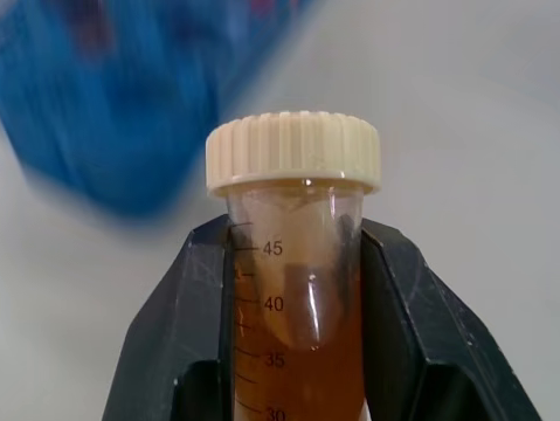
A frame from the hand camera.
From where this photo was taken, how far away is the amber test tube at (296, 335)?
about 8.3 cm
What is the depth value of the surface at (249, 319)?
about 8.6 cm
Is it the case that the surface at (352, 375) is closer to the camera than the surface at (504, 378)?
no
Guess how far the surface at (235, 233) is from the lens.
about 9.0 cm
